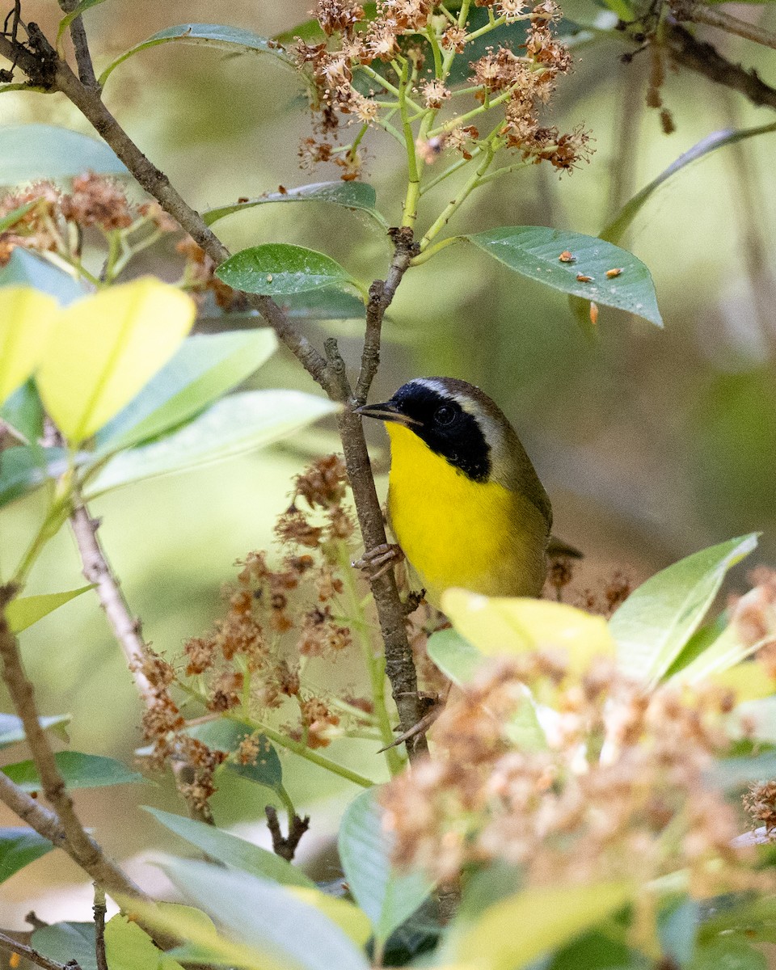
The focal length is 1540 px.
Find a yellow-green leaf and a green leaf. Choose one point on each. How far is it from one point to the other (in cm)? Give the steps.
Yellow-green leaf: pixel (528, 626), depth: about 34.1 cm
Green leaf: pixel (215, 436), depth: about 34.6 cm
Difference in the image plane: about 8.1 cm
Depth difference = 34.6 - 34.1 = 0.5 cm
Total distance = sqrt(difference in the image plane^2 + depth difference^2) = sqrt(8.1^2 + 0.5^2) = 8.1 cm
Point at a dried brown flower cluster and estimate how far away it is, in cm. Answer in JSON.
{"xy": [572, 782], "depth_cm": 31.0}
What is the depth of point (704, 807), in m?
0.300
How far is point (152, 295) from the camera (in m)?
0.334
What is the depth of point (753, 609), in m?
0.346
